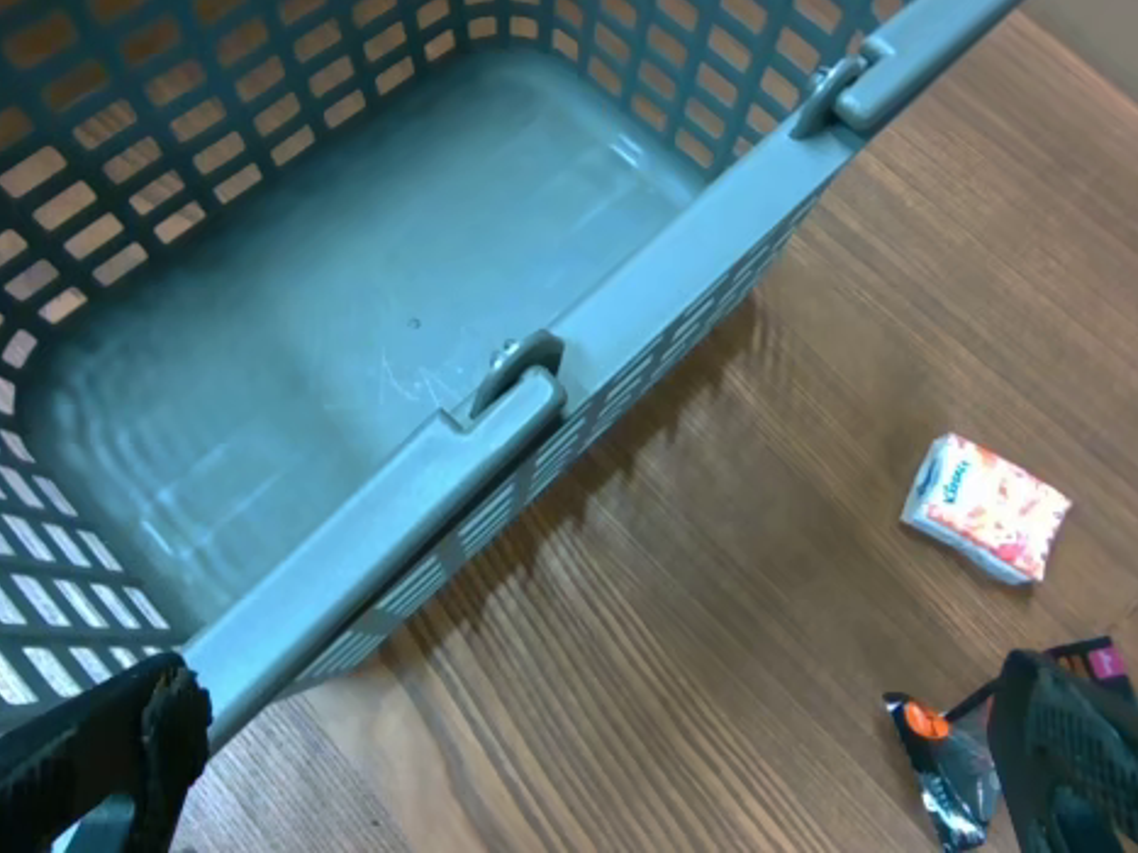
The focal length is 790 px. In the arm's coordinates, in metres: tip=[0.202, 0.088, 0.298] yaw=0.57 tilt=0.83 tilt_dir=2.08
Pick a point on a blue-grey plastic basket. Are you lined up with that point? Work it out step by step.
Blue-grey plastic basket: pixel (286, 240)
Spot straight below the gripper: (550, 717)
Gap right in the image ≈ -0.152 m
Gap up in the image ≈ 0.241 m
Image right, in the arm's axes = (cos(yaw), sin(yaw)) = (cos(0.57), sin(0.57)) = (0.842, 0.540)
Image up, in the arm's axes = (-sin(yaw), cos(yaw)) = (-0.540, 0.842)
Move = gap right × image right + gap up × image up = -0.152 × (0.842, 0.540) + 0.241 × (-0.540, 0.842) = (-0.258, 0.121) m
Target = tip + move = (0.202, 0.088) + (-0.258, 0.121) = (-0.056, 0.209) m
Length of the move = √((-0.258)² + 0.121²) = 0.285 m
Lined up (within 0.02 m)? 0.285 ≥ 0.02, so no
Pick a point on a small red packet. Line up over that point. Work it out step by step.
Small red packet: pixel (983, 508)
Spot straight below the gripper: (550, 717)
Gap right in the image ≈ 0.218 m
Gap up in the image ≈ 0.101 m
Image right, in the arm's axes = (cos(yaw), sin(yaw)) = (cos(0.57), sin(0.57)) = (0.842, 0.540)
Image up, in the arm's axes = (-sin(yaw), cos(yaw)) = (-0.540, 0.842)
Move = gap right × image right + gap up × image up = 0.218 × (0.842, 0.540) + 0.101 × (-0.540, 0.842) = (0.129, 0.203) m
Target = tip + move = (0.202, 0.088) + (0.129, 0.203) = (0.331, 0.291) m
Length of the move = √(0.129² + 0.203²) = 0.241 m
Lined up to begin with (within 0.02 m)? 0.241 ≥ 0.02, so no
